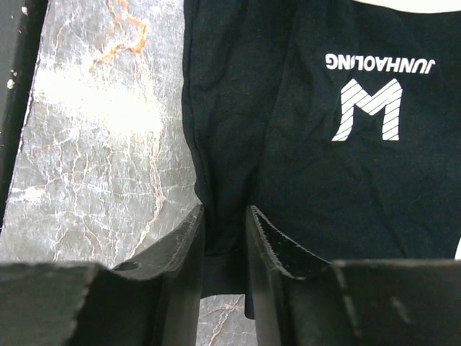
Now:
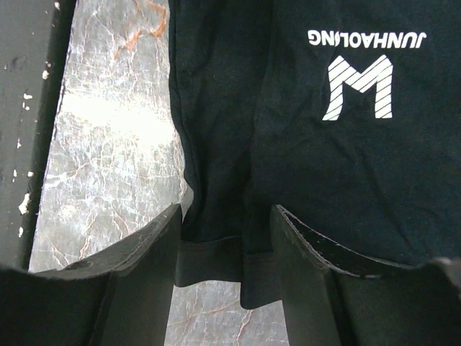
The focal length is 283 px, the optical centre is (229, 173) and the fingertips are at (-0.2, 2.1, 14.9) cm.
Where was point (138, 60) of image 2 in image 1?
[115, 75]
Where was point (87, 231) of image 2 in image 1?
[56, 246]
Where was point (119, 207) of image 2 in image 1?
[91, 222]
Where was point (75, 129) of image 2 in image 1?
[44, 142]
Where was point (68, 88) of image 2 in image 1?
[36, 99]
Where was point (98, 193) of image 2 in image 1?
[69, 208]
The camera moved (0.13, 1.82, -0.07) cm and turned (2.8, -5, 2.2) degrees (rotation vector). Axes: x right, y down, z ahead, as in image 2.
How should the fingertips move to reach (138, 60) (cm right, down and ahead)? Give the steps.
Same point in image 1: (115, 75)
Lens distortion: small
Corrected for the turn = (115, 75) rotated by (-2.8, 5, -2.2) degrees = (141, 97)
Disparity in y = 97 - 60 = 37 px
Pixels from centre = 97 - 173 = -76 px
Depth = (focal length * move down - pixels from centre * move ahead) / disparity = (283 * 1.82 - (-76) * (-0.07)) / 37 = (515.06 - 5.32) / 37 = 509.74 / 37 = 13.8 cm
Right of the camera = (x - centre x) * depth / focal length = (138 - 229) * 13.8 / 283 = -4.4 cm
Down from the camera = (y - centre y) * depth / focal length = (60 - 173) * 13.8 / 283 = -5.5 cm
From the fingertips = (right, down, depth) - fingertips = (-4.4, -5.5, 13.8) - (-0.2, 2.1, 14.9) = (-4.2, -7.6, -1.1) cm
Between the fingers? no
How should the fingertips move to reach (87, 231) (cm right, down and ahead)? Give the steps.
Same point in image 1: (56, 246)
Lens distortion: small
Corrected for the turn = (56, 246) rotated by (-2.8, 5, -2.2) degrees = (89, 263)
Disparity in y = 263 - 231 = 32 px
Pixels from centre = 263 - 173 = 90 px
Depth = (focal length * move down - pixels from centre * move ahead) / disparity = (283 * 1.82 - 90 * (-0.07)) / 32 = (515.06 - (-6.3)) / 32 = 521.36 / 32 = 16.3 cm
Right of the camera = (x - centre x) * depth / focal length = (87 - 229) * 16.3 / 283 = -8.2 cm
Down from the camera = (y - centre y) * depth / focal length = (231 - 173) * 16.3 / 283 = 3.3 cm
From the fingertips = (right, down, depth) - fingertips = (-8.2, 3.3, 16.3) - (-0.2, 2.1, 14.9) = (-8.0, 1.2, 1.4) cm
Between the fingers? no
